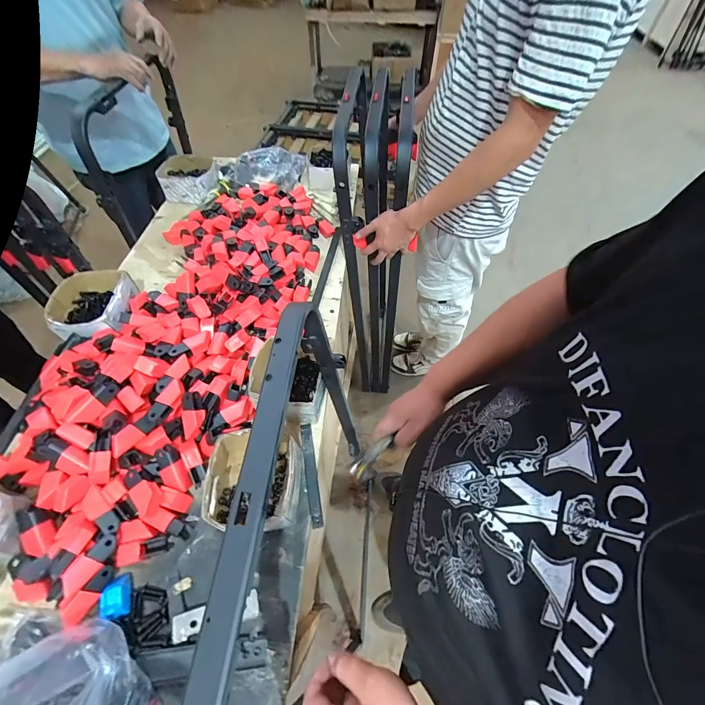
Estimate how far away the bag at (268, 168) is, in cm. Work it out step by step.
Endpoints: (234, 162), (304, 172)
Physical size: about 26.8 cm
Size in pixels = sqrt((304 - 234)^2 + (172 - 162)^2) = 71 px
Focal length: about 340 px
Distance from the camera = focal length * physical size / size in pixels = 340 * 26.8 / 71 = 128.3 cm
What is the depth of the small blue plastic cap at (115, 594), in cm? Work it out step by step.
Endpoints: (117, 577), (117, 620)
Physical size: about 6.4 cm
Size in pixels = 620 - 577 = 43 px
Distance from the camera = focal length * physical size / size in pixels = 340 * 6.4 / 43 = 50.6 cm
